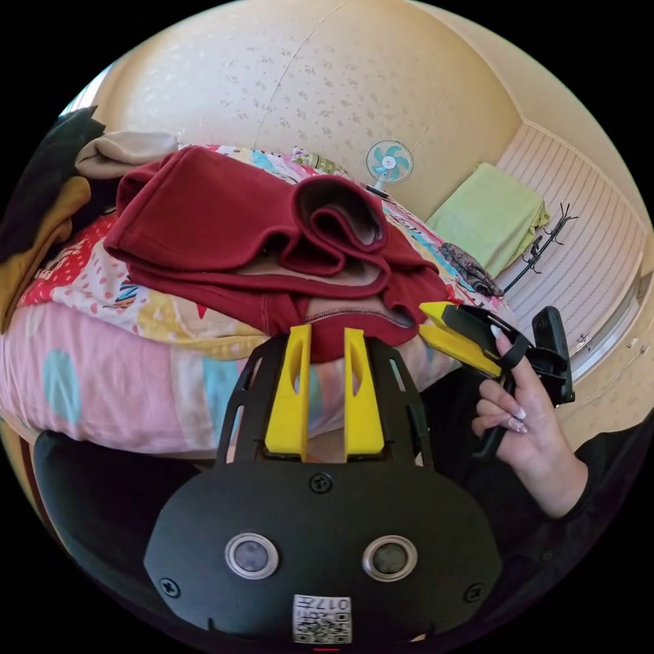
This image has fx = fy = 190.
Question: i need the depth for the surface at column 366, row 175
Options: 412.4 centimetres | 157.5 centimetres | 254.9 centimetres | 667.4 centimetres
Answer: 157.5 centimetres

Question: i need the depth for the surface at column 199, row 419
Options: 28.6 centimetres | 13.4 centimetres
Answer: 13.4 centimetres

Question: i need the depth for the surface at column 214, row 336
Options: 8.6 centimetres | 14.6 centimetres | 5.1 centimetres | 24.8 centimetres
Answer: 14.6 centimetres

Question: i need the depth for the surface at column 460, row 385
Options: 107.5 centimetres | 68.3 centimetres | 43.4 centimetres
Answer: 43.4 centimetres

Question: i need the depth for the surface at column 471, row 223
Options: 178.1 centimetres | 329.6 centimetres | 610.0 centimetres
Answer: 178.1 centimetres

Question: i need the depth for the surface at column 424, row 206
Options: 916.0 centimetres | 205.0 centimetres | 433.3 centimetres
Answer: 205.0 centimetres

